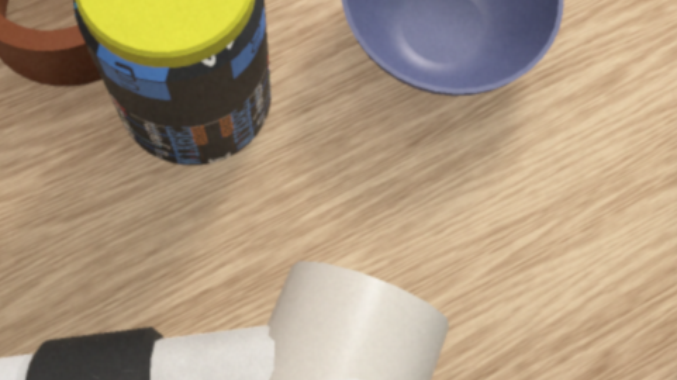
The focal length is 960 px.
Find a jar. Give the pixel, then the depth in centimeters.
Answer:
(176,30), 43.6 centimeters

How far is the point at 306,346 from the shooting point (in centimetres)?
37.4

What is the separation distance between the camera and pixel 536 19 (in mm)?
576

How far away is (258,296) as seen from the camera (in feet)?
1.79

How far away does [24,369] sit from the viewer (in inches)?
15.31

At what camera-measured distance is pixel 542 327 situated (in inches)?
21.43

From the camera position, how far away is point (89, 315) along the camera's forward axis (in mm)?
539

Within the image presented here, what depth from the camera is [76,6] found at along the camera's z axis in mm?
459

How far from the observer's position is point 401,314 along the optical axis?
1.240ft
